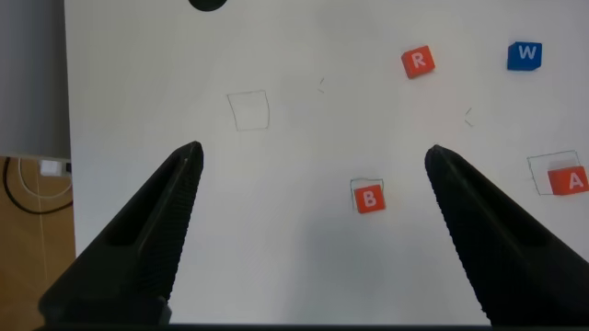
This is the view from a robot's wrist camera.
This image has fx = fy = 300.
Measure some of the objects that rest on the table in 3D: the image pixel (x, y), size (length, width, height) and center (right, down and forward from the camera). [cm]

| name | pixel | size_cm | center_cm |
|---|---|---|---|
| blue letter block | [522, 56] | [3.4, 3.1, 1.6] | [27.5, -12.9, 35.9] |
| red letter block | [419, 62] | [3.3, 3.1, 1.8] | [14.8, -12.3, 36.2] |

